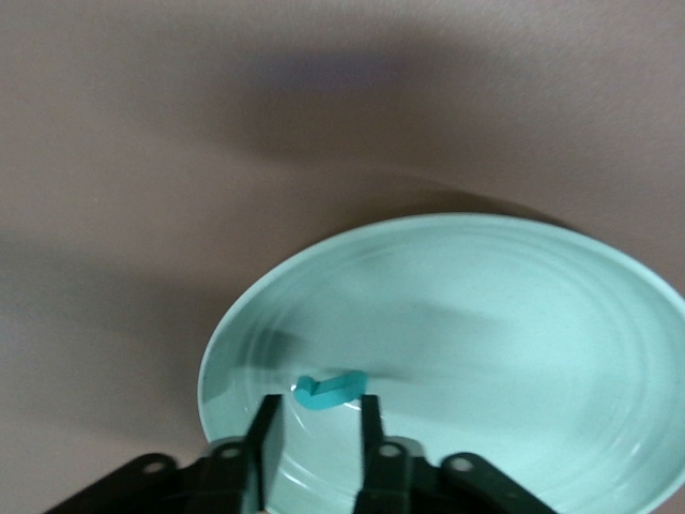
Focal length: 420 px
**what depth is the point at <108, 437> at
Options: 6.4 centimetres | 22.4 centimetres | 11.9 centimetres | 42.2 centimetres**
22.4 centimetres

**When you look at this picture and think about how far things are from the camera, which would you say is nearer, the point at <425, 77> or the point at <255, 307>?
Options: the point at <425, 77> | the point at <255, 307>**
the point at <425, 77>

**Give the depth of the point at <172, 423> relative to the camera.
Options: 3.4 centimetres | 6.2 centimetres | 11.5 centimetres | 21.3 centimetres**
21.3 centimetres

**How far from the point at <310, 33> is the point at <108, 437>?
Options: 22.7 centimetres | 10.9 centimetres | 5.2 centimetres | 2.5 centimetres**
22.7 centimetres

